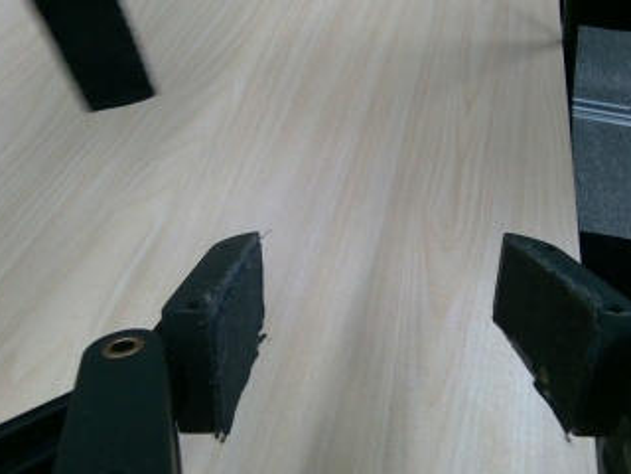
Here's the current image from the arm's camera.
Question: What's the distance between the point at (387, 413) and the point at (375, 143) (centimeters)? A rough figure will do. Answer in a sentence.
Answer: The straight-line distance between the point at (387, 413) and the point at (375, 143) is 16 centimetres.

Question: ok so the point at (253, 394) and the point at (375, 143), which one is further away from the camera in this shot
Answer in a sentence.
Answer: Between the point at (375, 143) and the point at (253, 394), the one that lies farther from the camera is the point at (375, 143).

Question: How far from the point at (253, 394) is the point at (154, 348) (centimeters)? A rough figure will do. Answer in a sentence.
Answer: A string stretched from the point at (154, 348) to the point at (253, 394) would measure 13 centimetres.

Question: Estimate the camera's range to the point at (422, 435). [centimeters] A rough figure will do. Answer in a sentence.
Answer: The estimated depth of the point at (422, 435) from the camera is 17 centimetres.

Question: Camera distance of the point at (387, 413) (centimeters)? A rough figure will do. Answer in a sentence.
Answer: The camera's distance to the point at (387, 413) comes out to 18 centimetres.

